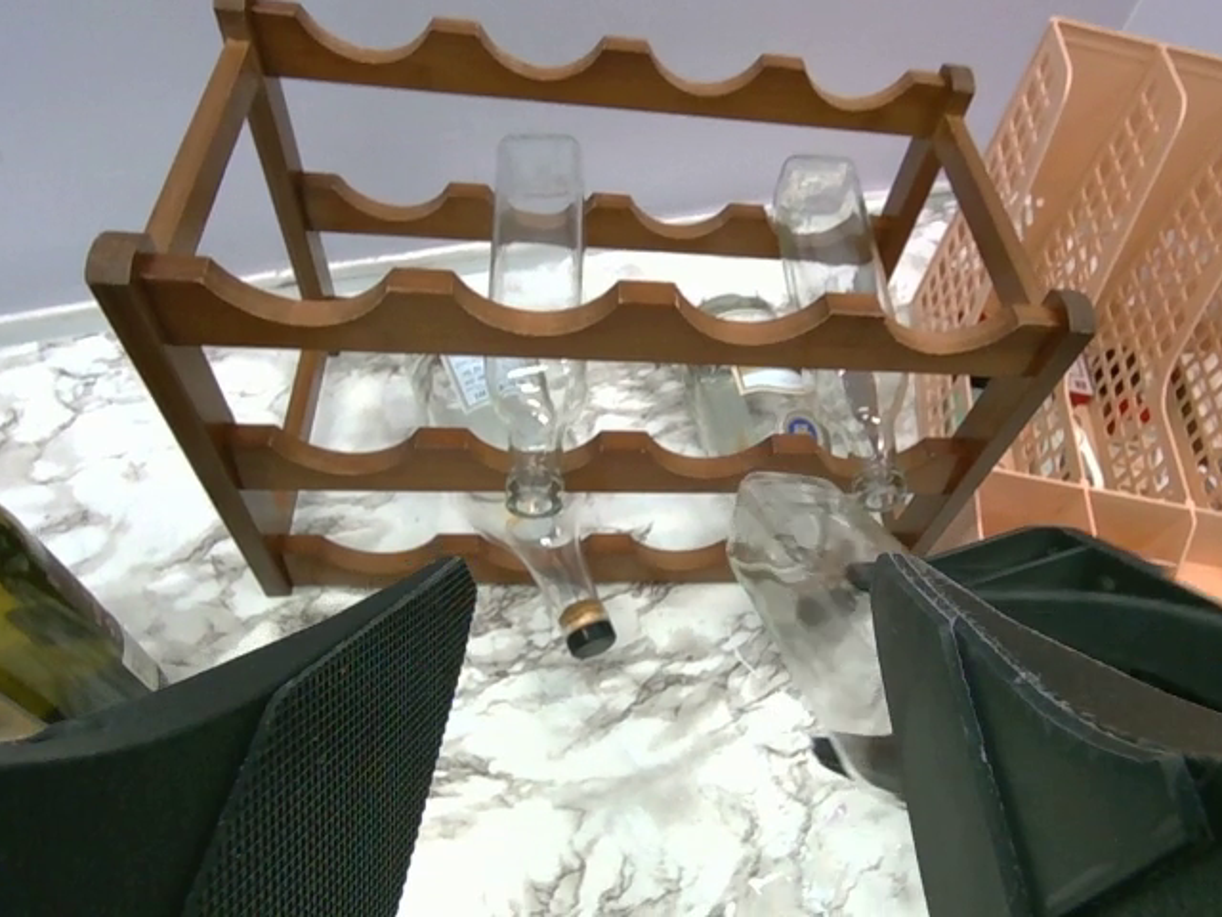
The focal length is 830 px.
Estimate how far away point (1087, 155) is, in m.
0.629
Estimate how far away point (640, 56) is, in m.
0.474
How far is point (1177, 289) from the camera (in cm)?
64.9
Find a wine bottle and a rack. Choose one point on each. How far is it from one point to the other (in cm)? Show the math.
Wine bottle: pixel (20, 658), depth ≈ 35.2 cm
Rack: pixel (176, 304), depth ≈ 32.8 cm
Offset in the image plane ≈ 16.9 cm
Depth offset = 35.2 - 32.8 = 2.4 cm
Straight-line distance = √(offset in the image plane² + depth offset²) = √(16.9² + 2.4²) = 17.1 cm
